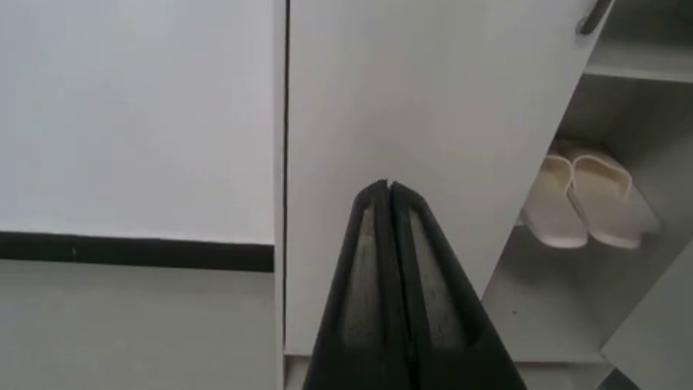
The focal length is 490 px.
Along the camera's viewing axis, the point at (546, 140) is 50 centimetres out.
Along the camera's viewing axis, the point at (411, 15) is 41 centimetres out.
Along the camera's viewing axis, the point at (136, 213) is 97 centimetres out.
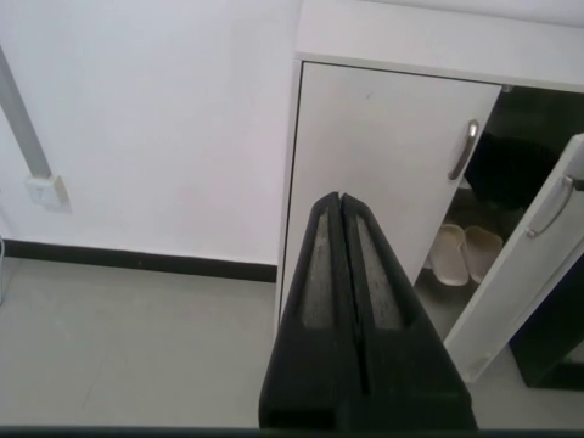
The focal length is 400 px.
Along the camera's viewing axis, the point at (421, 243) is 75 centimetres out.
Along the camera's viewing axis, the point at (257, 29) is 81 centimetres out.
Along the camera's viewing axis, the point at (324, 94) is 54 centimetres out.
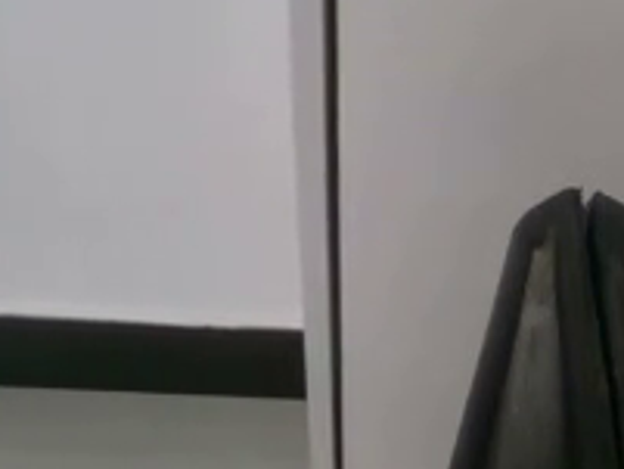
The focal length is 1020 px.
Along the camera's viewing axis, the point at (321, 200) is 33 centimetres out.
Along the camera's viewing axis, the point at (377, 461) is 43 centimetres out.
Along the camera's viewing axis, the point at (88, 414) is 88 centimetres out.
